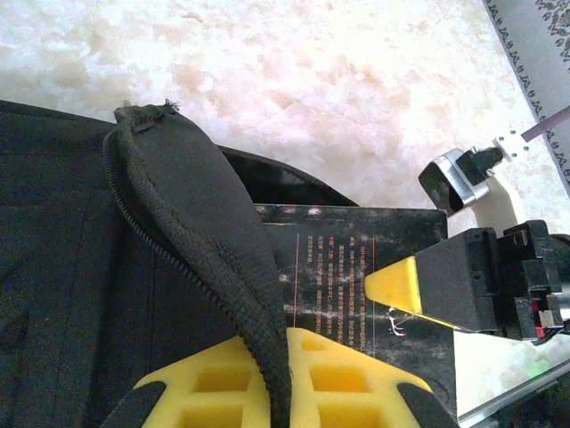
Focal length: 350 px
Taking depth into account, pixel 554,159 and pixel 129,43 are 28.7 inches apart.
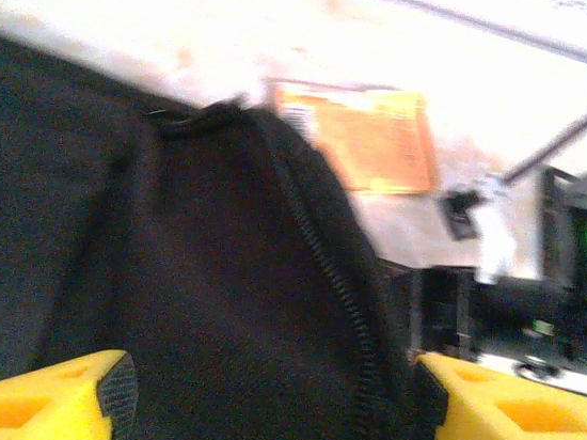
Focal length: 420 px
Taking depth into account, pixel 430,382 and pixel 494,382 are 0.5 inches apart.
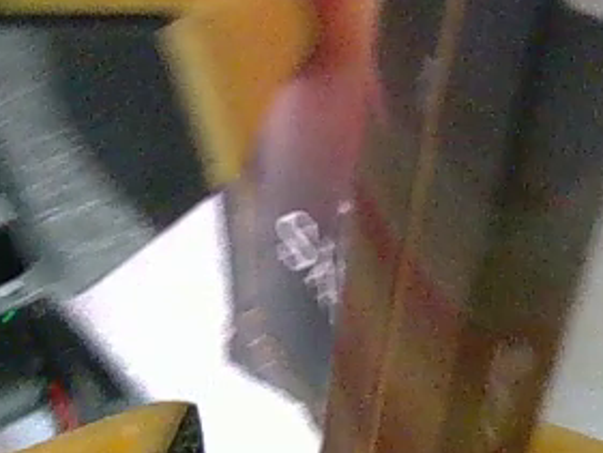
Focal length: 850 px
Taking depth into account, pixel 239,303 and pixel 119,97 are 3.8 inches apart.
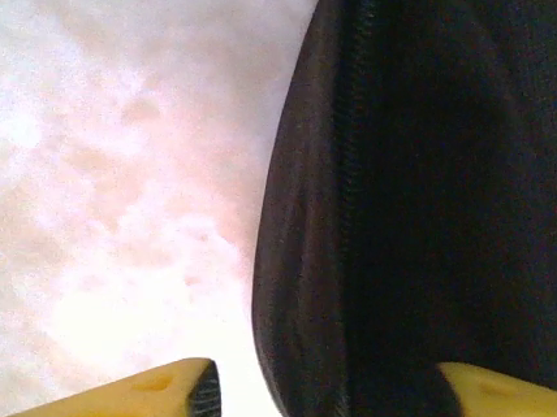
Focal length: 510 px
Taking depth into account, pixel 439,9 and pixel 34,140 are 6.4 inches apart.
